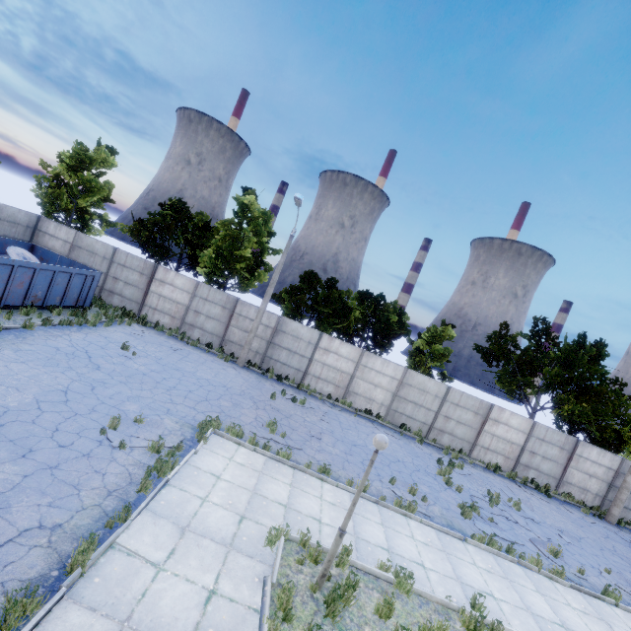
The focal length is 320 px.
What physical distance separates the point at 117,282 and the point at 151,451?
15958mm

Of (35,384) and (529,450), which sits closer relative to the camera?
(35,384)

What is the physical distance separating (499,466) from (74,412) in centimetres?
2196

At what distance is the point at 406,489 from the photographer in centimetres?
1238

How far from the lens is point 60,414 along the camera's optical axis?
853cm

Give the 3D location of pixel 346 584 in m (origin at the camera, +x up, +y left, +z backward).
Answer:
(-5.82, -0.67, -6.84)

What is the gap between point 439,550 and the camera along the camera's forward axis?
9406 mm

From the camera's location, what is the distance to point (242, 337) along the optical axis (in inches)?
803

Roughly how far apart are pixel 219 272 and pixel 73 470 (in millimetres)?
15381

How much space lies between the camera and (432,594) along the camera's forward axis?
7.43 m

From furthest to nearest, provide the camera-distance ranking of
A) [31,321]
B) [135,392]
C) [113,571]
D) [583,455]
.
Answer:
[583,455] > [31,321] > [135,392] > [113,571]

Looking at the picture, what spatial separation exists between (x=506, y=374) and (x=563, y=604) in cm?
1769

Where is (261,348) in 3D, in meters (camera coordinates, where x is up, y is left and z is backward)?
(-2.13, 3.47, -20.39)

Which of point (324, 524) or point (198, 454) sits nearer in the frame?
point (324, 524)

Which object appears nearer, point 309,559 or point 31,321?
point 309,559

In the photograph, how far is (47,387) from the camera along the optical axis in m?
9.45

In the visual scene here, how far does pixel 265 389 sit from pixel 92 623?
1254 centimetres

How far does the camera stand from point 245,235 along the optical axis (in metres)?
23.7

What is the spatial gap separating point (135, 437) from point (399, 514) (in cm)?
862

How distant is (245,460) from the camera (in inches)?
389

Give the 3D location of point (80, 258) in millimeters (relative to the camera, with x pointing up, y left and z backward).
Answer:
(3723, 15442, -20719)

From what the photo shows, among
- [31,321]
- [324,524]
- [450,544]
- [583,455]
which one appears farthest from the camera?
[583,455]

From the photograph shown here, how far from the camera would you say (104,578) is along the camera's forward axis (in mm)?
5125
